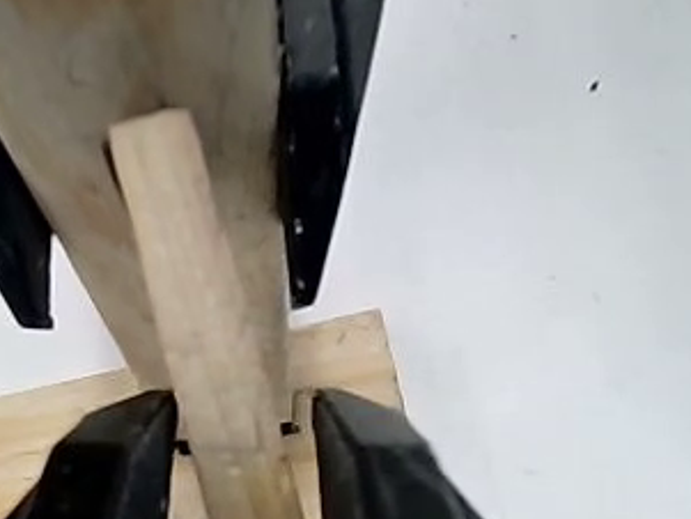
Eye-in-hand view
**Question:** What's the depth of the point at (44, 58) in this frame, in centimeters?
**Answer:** 7.9 cm

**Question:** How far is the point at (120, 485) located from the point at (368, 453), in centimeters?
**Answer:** 2.7 cm

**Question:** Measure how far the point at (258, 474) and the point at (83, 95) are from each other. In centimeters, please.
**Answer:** 5.1 cm

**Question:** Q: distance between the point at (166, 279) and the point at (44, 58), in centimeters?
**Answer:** 2.9 cm

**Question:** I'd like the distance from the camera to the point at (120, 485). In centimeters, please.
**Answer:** 6.8 cm

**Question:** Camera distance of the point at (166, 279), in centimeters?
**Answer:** 8.1 cm

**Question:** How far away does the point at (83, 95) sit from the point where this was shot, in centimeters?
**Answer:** 8.4 cm

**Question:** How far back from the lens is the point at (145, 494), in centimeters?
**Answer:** 7.6 cm

